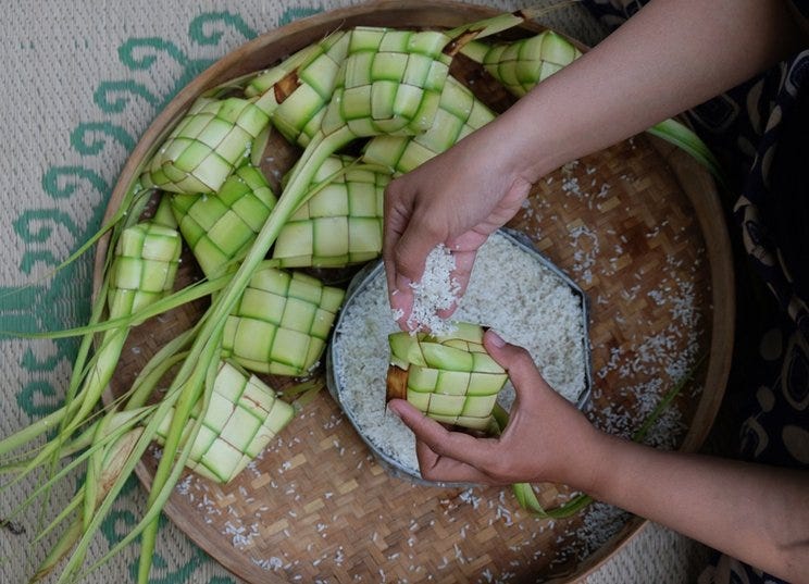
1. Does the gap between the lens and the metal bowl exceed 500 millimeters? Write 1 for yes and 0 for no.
1
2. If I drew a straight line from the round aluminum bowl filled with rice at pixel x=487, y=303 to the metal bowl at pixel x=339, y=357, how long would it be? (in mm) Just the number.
117
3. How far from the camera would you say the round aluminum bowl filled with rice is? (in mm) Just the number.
981
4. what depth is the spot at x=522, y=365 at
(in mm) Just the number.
892
